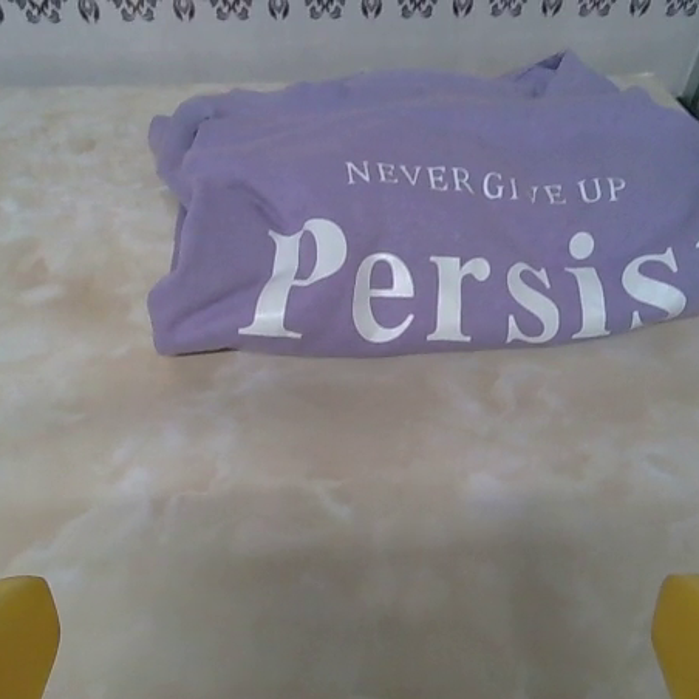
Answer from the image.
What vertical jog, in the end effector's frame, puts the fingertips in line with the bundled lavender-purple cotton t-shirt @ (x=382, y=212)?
Move the gripper 1.2 inches up.
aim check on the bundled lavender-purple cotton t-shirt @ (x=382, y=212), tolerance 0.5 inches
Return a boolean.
false
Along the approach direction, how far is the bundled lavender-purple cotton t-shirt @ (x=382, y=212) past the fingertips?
6.3 inches from the fingertips.
